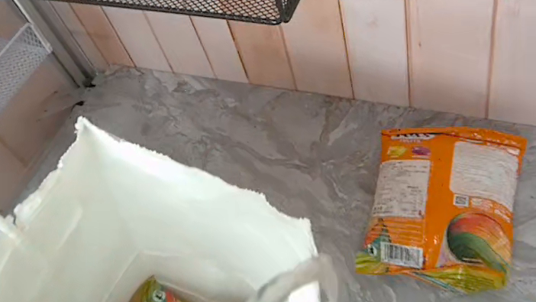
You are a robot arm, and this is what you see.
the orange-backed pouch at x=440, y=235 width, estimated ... 118mm
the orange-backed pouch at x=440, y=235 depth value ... 442mm
